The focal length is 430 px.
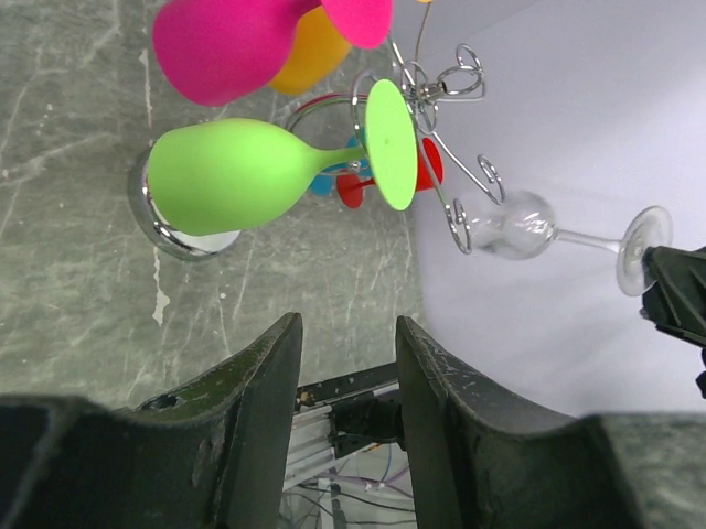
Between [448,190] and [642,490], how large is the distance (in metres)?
0.962

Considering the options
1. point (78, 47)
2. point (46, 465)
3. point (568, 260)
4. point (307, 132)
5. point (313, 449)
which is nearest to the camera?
point (46, 465)

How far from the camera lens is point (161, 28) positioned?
31.6 cm

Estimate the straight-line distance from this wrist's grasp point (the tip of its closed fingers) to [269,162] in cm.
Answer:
15.6

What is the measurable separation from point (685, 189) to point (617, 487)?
0.863 meters

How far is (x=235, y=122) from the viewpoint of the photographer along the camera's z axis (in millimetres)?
280

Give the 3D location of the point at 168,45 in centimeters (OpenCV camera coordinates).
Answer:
(-13.5, -16.4, 31.4)

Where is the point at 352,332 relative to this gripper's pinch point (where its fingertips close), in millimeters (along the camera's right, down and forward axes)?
(0, 90, 576)

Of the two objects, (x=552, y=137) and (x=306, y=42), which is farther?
(x=552, y=137)

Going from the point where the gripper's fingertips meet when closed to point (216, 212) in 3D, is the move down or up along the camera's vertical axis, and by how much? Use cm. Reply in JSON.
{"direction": "up", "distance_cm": 5.6}

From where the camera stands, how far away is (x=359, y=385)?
720 mm

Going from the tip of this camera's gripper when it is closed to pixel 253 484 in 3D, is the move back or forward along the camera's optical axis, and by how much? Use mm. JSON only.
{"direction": "back", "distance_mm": 71}

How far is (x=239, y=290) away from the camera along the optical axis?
55.7 centimetres

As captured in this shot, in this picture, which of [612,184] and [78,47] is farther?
[612,184]

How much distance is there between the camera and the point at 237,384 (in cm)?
8.5

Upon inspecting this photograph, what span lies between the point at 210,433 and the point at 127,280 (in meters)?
0.447

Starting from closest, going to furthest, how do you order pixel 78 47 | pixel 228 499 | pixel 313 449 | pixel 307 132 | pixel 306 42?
1. pixel 228 499
2. pixel 306 42
3. pixel 78 47
4. pixel 313 449
5. pixel 307 132

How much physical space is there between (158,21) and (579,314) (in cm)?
78.3

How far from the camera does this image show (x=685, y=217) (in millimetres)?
697

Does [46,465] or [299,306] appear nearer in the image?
[46,465]

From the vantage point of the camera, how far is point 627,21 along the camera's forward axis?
0.754 metres

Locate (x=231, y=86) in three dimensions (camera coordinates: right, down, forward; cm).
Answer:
(-9.1, -13.6, 32.2)

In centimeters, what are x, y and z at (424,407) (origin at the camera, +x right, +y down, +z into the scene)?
(1.5, 2.9, 9.0)

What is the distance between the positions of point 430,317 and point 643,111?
21.95 inches

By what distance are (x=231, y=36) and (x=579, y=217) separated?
28.20 inches

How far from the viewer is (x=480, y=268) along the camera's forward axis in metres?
0.907

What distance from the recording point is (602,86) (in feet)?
2.539
